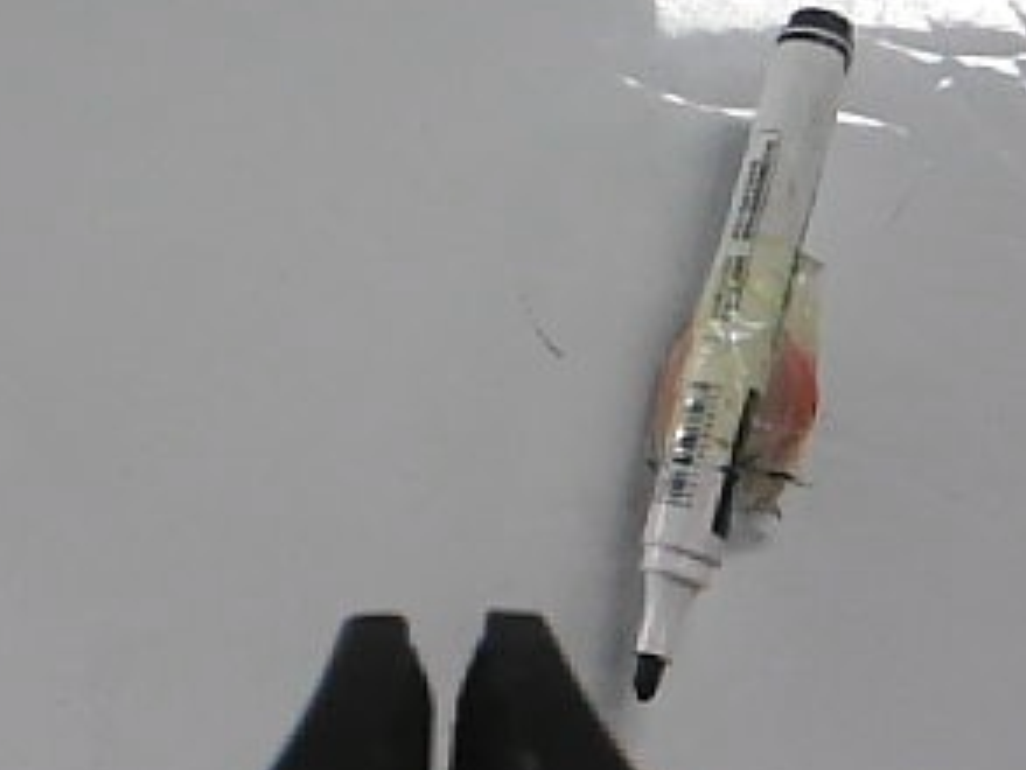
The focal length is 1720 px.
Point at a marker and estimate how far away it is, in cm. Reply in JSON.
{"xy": [723, 379], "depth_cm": 31.3}
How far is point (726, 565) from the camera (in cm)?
32.6
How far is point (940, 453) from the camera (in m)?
0.334
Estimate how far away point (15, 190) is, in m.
0.354
